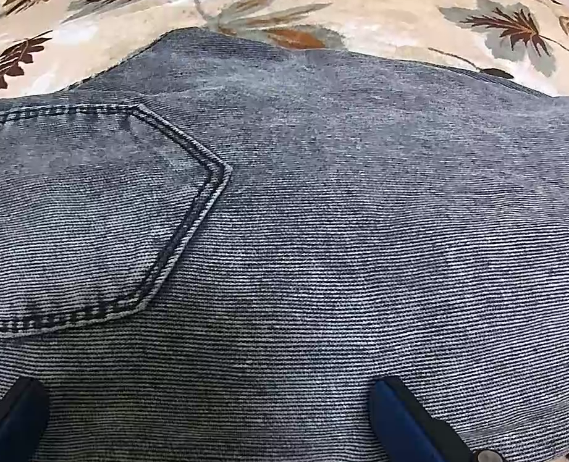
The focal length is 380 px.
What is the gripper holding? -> It isn't gripping anything, though its fingers are over or near the denim.
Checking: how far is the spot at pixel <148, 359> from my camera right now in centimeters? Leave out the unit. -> 9.6
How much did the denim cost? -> I can't tell the price of the denim from the photo.
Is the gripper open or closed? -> The gripper is open, with its two fingers wide apart.
